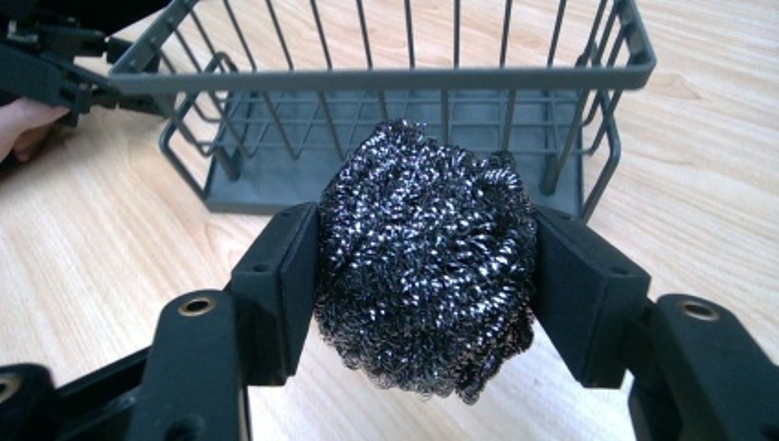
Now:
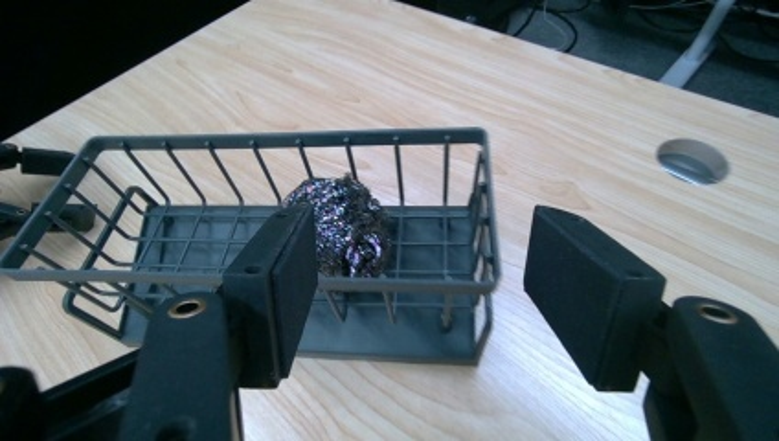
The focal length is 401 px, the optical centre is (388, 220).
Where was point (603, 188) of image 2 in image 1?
[715, 79]
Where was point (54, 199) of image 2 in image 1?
[156, 28]
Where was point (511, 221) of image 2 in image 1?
hidden
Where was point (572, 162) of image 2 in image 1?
[676, 57]
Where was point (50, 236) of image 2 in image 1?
[131, 123]
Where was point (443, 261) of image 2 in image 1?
[548, 123]
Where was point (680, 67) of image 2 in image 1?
hidden
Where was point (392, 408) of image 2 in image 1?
hidden
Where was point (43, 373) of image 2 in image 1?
[130, 232]
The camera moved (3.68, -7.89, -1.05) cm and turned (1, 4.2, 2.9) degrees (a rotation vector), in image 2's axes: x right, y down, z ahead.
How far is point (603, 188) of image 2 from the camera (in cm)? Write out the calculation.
Same point in image 1: (715, 79)
Lens distortion: small
With the camera's turn undone = (715, 79) rotated by (-1, -4.2, -2.9) degrees = (660, 79)
Disparity in y = 79 - 188 = -109 px
Pixels from centre = 79 - 220 = -141 px
Depth = (focal length * move down - pixels from centre * move ahead) / disparity = (401 * (-7.89) - (-141) * (-1.05)) / (-109) = (-3163.89 - 148.05) / (-109) = -3311.94 / (-109) = 30.4 cm
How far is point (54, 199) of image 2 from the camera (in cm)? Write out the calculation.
Same point in image 1: (156, 28)
Lens distortion: small
With the camera's turn undone = (156, 28) rotated by (-1, -4.2, -2.9) degrees = (107, 41)
Disparity in y = 41 - 199 = -158 px
Pixels from centre = 41 - 220 = -179 px
Depth = (focal length * move down - pixels from centre * move ahead) / disparity = (401 * (-7.89) - (-179) * (-1.05)) / (-158) = (-3163.89 - 187.95) / (-158) = -3351.84 / (-158) = 21.2 cm
